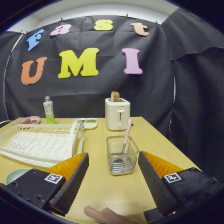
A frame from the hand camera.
The breadth of the cream toaster at (117,113) is about 13cm.
Out of the cream toaster at (117,113) and the small tray at (89,122), the one further from the camera is the small tray.
Of the dish rack at (36,144) and the green bottle at (48,110), the lower depth value goes to the dish rack.
